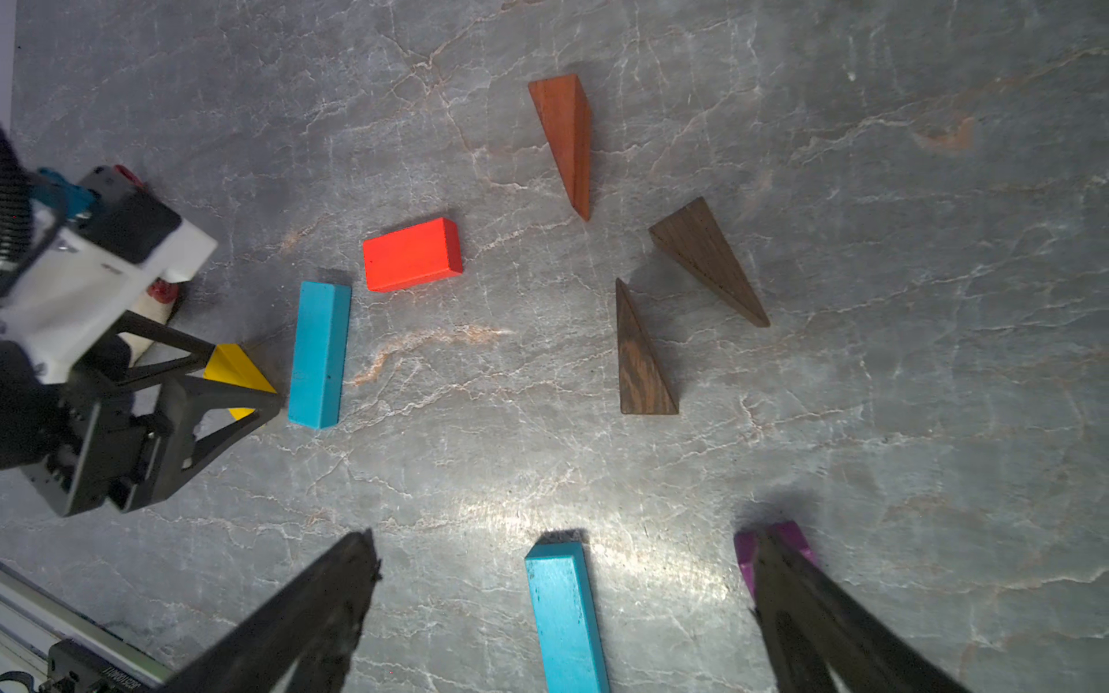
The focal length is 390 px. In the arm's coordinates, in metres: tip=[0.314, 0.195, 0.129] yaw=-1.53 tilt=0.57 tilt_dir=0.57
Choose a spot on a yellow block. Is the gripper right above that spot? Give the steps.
Yellow block: at (229, 367)
Going straight down, the gripper lands at: (626, 446)
Gap right in the image ≈ -0.279 m
Gap up in the image ≈ 0.035 m
Image right, in the arm's axes = (cos(yaw), sin(yaw)) = (cos(-1.53), sin(-1.53)) = (0.041, -0.999)
Image up, in the arm's axes = (-sin(yaw), cos(yaw)) = (0.999, 0.041)
Move = gap right × image right + gap up × image up = -0.279 × (0.041, -0.999) + 0.035 × (0.999, 0.041) = (0.024, 0.280) m
New position = tip + move = (0.314, 0.195) + (0.024, 0.280) = (0.338, 0.475) m
Length of the move = √(0.024² + 0.280²) = 0.281 m
Lined up (within 0.02 m)? 0.281 ≥ 0.02, so no
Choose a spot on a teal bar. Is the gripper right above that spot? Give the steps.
Teal bar: at (575, 670)
Going straight down, the gripper lands at: (626, 446)
Gap right in the image ≈ -0.024 m
Gap up in the image ≈ -0.106 m
Image right, in the arm's axes = (cos(yaw), sin(yaw)) = (cos(-1.53), sin(-1.53)) = (0.041, -0.999)
Image up, in the arm's axes = (-sin(yaw), cos(yaw)) = (0.999, 0.041)
Move = gap right × image right + gap up × image up = -0.024 × (0.041, -0.999) + (-0.106) × (0.999, 0.041) = (-0.107, 0.020) m
New position = tip + move = (0.314, 0.195) + (-0.107, 0.020) = (0.207, 0.215) m
Length of the move = √((-0.107)² + 0.020²) = 0.109 m
Lined up (within 0.02 m)? 0.109 ≥ 0.02, so no
